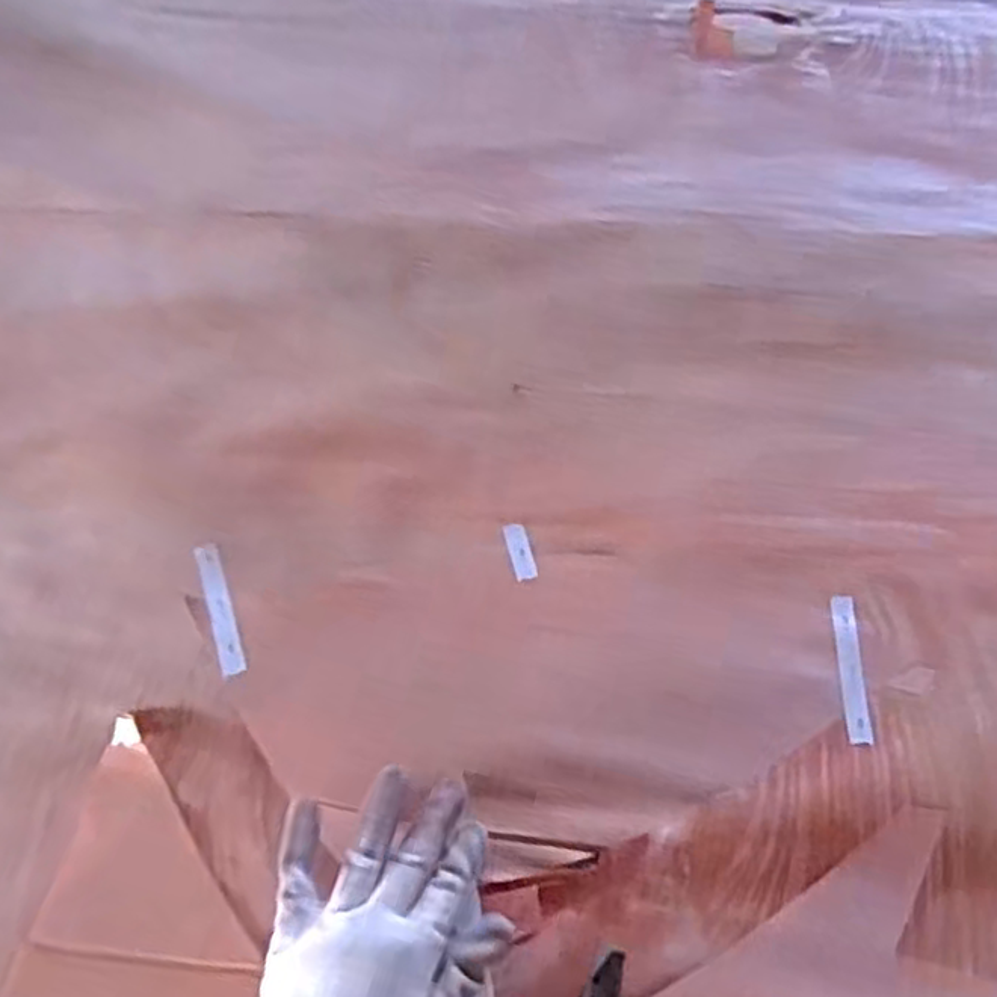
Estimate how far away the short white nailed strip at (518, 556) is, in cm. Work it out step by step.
Endpoints: (511, 523), (528, 581)
Actual size ≈ 3.8 cm
Size in the image = sqrt((528 - 511)^2 + (581 - 523)^2) = 60 px
Focal length ≈ 940 px
Distance = focal length * actual size / size in the image = 940 * 3.8 / 60 = 59.5 cm
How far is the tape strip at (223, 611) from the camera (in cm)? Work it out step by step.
Endpoints: (204, 546), (235, 675)
Actual size ≈ 8.1 cm
Size in the image = sqrt((235 - 204)^2 + (675 - 546)^2) = 133 px
Distance = focal length * actual size / size in the image = 940 * 8.1 / 133 = 57.2 cm
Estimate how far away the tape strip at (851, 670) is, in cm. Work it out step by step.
Endpoints: (838, 595), (862, 745)
Actual size ≈ 9.0 cm
Size in the image = sqrt((862 - 838)^2 + (745 - 595)^2) = 152 px
Distance = focal length * actual size / size in the image = 940 * 9.0 / 152 = 55.7 cm
